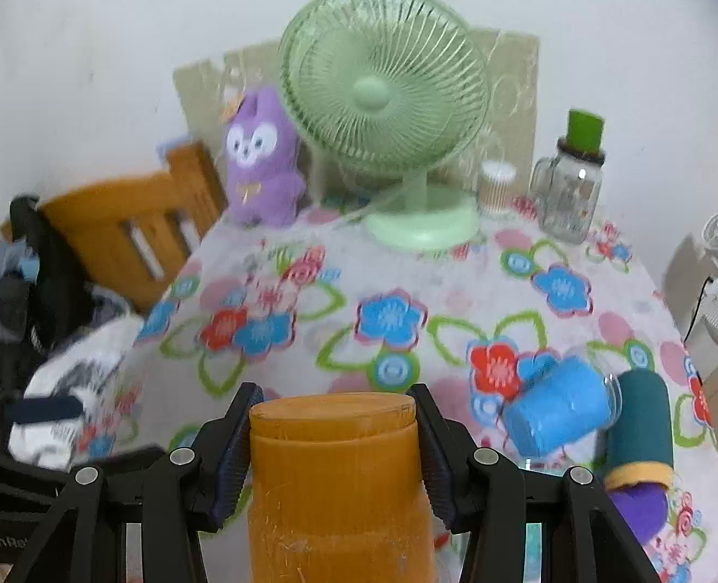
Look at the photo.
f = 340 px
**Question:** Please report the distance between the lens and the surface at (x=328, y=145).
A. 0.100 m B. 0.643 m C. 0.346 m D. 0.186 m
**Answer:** C

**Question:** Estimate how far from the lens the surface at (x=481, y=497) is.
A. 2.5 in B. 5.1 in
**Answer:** A

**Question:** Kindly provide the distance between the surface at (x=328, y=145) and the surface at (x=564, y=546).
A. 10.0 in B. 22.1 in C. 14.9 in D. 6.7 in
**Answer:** C

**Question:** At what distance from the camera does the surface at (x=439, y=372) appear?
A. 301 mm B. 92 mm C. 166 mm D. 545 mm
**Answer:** A

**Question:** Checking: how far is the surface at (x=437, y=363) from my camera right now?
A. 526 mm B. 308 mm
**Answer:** B

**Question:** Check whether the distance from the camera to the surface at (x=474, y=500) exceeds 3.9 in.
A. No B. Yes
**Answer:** A

